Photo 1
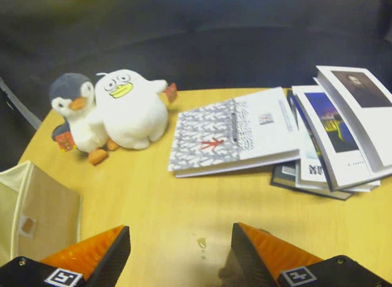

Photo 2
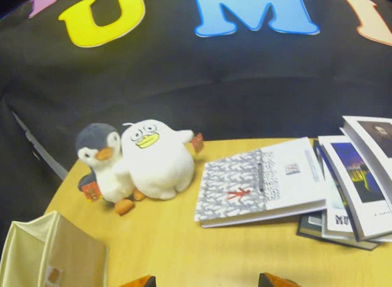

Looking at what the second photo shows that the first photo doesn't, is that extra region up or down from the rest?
up
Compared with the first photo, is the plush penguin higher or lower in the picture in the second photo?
lower
